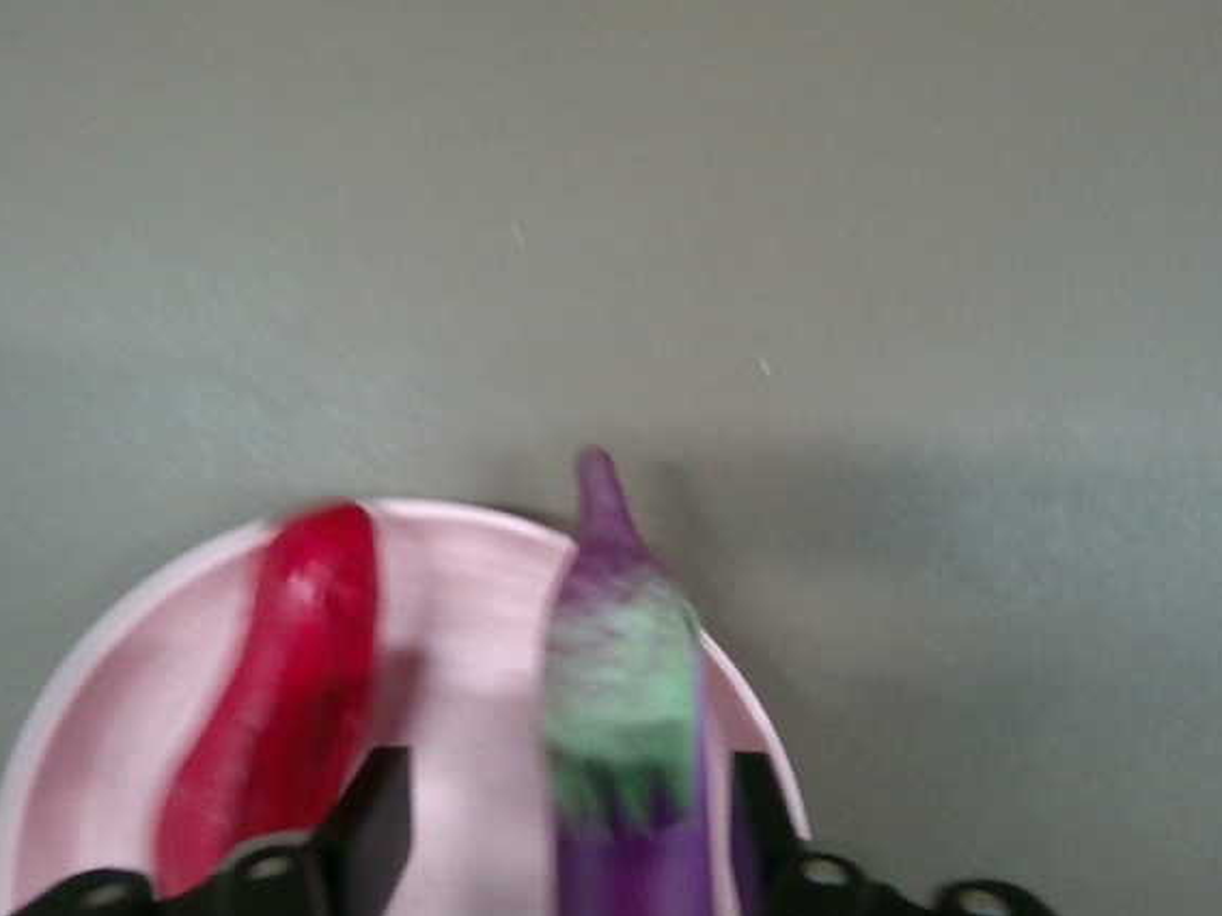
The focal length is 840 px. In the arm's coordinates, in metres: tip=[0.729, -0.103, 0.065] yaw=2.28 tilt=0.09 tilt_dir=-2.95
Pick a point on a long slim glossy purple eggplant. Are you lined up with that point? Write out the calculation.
Long slim glossy purple eggplant: at (619, 779)
Spot straight below the gripper: (568, 820)
Gap right in the picture ~ 0.009 m
Gap up in the picture ~ 0.016 m
Picture right, in the arm's axes = (cos(yaw), sin(yaw)) = (cos(2.28), sin(2.28)) = (-0.651, 0.759)
Picture up, in the arm's axes = (-sin(yaw), cos(yaw)) = (-0.759, -0.651)
Move = gap right * picture right + gap up * picture up = 0.009 * (-0.651, 0.759) + 0.016 * (-0.759, -0.651) = (-0.018, -0.004) m
Target = tip + move = (0.729, -0.103) + (-0.018, -0.004) = (0.711, -0.107) m
Length of the move = sqrt((-0.018)**2 + (-0.004)**2) = 0.018 m
Lined up (within 0.02 m)? 0.018 < 0.02, so yes
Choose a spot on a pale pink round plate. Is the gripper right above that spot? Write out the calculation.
Pale pink round plate: at (466, 669)
Spot straight below the gripper: (568, 820)
Gap right in the picture ~ -0.028 m
Gap up in the picture ~ 0.019 m
Picture right, in the arm's axes = (cos(yaw), sin(yaw)) = (cos(2.28), sin(2.28)) = (-0.651, 0.759)
Picture up, in the arm's axes = (-sin(yaw), cos(yaw)) = (-0.759, -0.651)
Move = gap right * picture right + gap up * picture up = -0.028 * (-0.651, 0.759) + 0.019 * (-0.759, -0.651) = (0.004, -0.034) m
Target = tip + move = (0.729, -0.103) + (0.004, -0.034) = (0.733, -0.137) m
Length of the move = sqrt(0.004**2 + (-0.034)**2) = 0.034 m
Lined up (within 0.02 m)? 0.034 >= 0.02, so no
